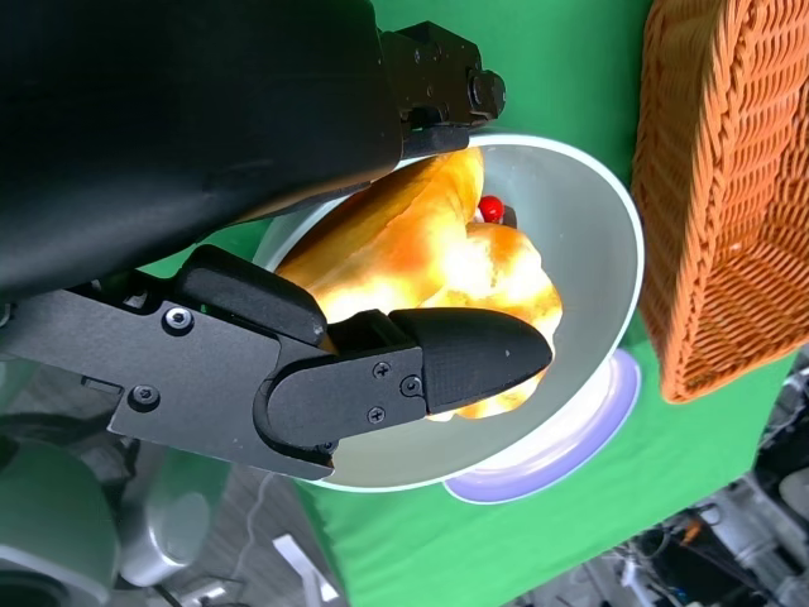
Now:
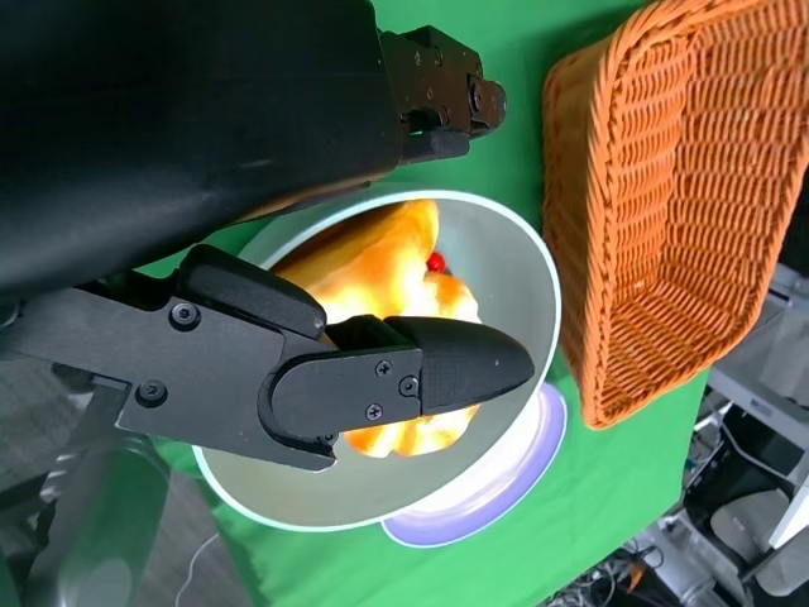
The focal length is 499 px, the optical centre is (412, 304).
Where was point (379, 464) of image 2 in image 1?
[442, 427]
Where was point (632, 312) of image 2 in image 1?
[724, 277]
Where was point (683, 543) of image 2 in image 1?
[745, 501]
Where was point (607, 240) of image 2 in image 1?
[712, 205]
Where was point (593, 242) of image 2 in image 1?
[695, 206]
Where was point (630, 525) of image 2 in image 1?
[695, 489]
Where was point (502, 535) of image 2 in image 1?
[561, 493]
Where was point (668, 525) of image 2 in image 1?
[731, 484]
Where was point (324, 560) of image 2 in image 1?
[384, 509]
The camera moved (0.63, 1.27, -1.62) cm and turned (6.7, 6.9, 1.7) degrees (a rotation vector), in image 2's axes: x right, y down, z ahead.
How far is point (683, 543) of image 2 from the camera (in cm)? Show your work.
Match in image 1: (745, 501)
Lens distortion: small
Without the rotation = (745, 501) rotated by (-6.7, -6.9, -1.7) degrees = (685, 546)
Parallax in y = 546 − 543 = 3 px, too small to triangulate
Depth by eye ≈ 248.6 cm
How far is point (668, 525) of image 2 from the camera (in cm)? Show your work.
Match in image 1: (731, 484)
Lens distortion: small
Without the rotation = (731, 484) rotated by (-6.7, -6.9, -1.7) degrees = (670, 529)
Parallax in y = 529 − 525 = 4 px, too small to triangulate
Depth by eye ≈ 252.6 cm
